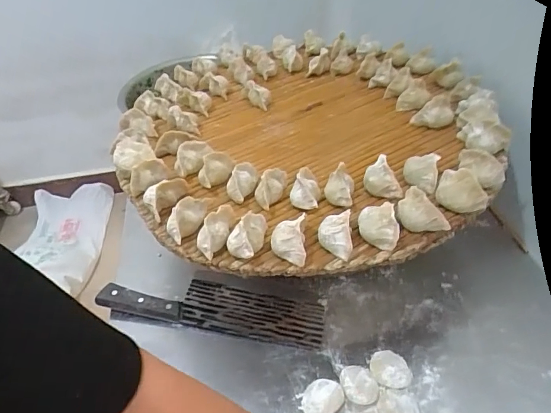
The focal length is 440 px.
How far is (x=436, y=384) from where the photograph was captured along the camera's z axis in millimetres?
495

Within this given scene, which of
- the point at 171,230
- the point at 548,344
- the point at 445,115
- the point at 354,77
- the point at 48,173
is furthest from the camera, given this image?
the point at 48,173

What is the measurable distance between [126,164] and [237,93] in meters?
0.241

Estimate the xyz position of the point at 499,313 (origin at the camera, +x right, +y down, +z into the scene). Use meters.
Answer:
(0.287, 0.137, 0.558)

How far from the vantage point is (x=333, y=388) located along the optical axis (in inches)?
19.56

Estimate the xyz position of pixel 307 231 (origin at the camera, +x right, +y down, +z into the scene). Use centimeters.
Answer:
(3.4, 2.6, 46.3)

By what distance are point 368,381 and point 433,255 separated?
0.731ft

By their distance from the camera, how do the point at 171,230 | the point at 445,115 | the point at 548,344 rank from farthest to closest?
the point at 445,115
the point at 548,344
the point at 171,230

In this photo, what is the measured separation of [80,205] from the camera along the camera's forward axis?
77.95 inches

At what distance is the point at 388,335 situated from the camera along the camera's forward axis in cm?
55.3

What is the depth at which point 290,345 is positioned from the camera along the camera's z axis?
0.552 metres

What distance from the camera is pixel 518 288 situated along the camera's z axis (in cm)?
57.7

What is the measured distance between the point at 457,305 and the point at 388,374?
0.478 feet

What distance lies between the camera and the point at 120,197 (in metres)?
1.986

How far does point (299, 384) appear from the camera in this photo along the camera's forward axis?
51.2cm

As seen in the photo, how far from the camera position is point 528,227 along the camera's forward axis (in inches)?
24.45

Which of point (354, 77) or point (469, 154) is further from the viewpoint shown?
point (354, 77)

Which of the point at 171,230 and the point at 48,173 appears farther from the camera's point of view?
the point at 48,173

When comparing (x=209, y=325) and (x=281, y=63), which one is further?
(x=281, y=63)

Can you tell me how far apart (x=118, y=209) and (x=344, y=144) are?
5.235ft

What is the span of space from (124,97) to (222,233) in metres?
0.638

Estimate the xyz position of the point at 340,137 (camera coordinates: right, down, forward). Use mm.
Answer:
(88, -93, 591)

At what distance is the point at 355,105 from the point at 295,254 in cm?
31.0
